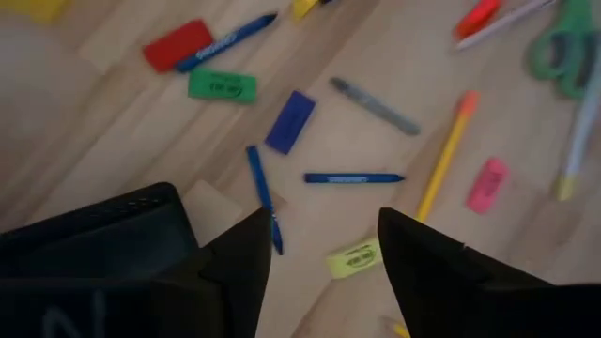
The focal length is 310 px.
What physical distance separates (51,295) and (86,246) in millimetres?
217

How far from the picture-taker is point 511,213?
291mm

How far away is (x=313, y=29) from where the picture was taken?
24.4 cm

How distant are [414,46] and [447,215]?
0.153 metres

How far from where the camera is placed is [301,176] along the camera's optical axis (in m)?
0.245

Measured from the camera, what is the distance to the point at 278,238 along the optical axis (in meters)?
0.239

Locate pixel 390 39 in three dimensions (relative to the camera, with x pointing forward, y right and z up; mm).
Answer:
(258, 75, 113)

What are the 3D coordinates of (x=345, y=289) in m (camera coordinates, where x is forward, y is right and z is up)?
(0.256, 0.036, -0.100)

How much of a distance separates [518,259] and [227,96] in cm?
31.1

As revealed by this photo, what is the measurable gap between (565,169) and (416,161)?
0.164m

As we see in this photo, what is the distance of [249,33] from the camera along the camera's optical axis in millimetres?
229

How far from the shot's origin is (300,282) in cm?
24.7

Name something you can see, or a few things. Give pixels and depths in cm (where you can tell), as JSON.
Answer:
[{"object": "black mesh bin", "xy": [94, 234]}, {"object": "green eraser", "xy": [223, 86], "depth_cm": 22.4}, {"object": "blue eraser", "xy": [290, 121], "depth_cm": 23.8}, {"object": "yellow eraser", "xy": [354, 258], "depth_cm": 25.1}]

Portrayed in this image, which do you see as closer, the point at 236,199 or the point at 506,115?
the point at 236,199

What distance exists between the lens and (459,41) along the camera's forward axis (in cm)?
27.3

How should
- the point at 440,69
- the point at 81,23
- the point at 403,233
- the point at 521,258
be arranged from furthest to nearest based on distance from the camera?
the point at 521,258, the point at 440,69, the point at 81,23, the point at 403,233

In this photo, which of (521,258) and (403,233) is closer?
(403,233)

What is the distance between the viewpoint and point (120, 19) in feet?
0.699
